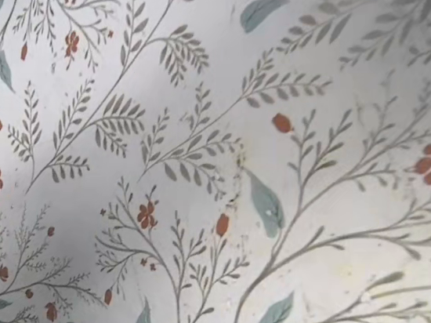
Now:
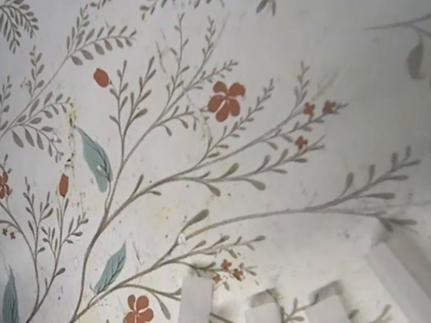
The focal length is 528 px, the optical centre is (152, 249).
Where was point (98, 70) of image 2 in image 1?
[278, 115]
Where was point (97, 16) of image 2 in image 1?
[283, 61]
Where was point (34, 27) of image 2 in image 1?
[204, 63]
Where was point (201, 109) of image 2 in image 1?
[405, 169]
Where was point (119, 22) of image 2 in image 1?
[311, 70]
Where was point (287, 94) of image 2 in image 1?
out of view
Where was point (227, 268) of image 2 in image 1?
out of view
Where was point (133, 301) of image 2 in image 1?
out of view
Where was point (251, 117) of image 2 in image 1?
out of view
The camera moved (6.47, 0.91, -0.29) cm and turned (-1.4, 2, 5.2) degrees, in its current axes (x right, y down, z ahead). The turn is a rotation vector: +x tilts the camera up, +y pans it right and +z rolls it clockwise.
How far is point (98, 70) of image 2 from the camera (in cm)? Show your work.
Match in image 1: (278, 115)
Lens distortion: small, but non-square pixels can throw off triangulation
Estimated depth ≈ 23.0 cm
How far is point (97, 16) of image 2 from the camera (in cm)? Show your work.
Match in image 1: (283, 61)
Lens distortion: small, but non-square pixels can throw off triangulation
Estimated depth ≈ 22.7 cm
